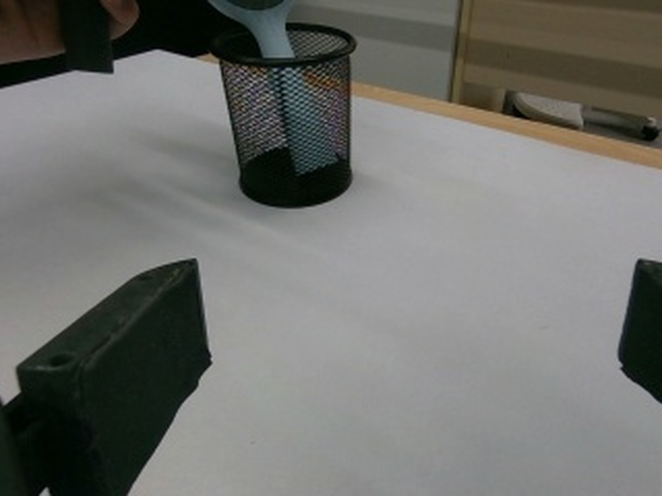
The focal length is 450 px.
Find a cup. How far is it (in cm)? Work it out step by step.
Position in the image: (334, 102)
Opposite edges: (287, 61), (312, 206)
Apparent span = sqrt((312 - 287)^2 + (206 - 61)^2) = 147 px
True span ≈ 9.5 cm
Distance from the camera = focal length * true span / apparent span = 450 * 9.5 / 147 = 29.1 cm
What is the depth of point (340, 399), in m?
0.187
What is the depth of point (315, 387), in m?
0.192
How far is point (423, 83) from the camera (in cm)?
152.0
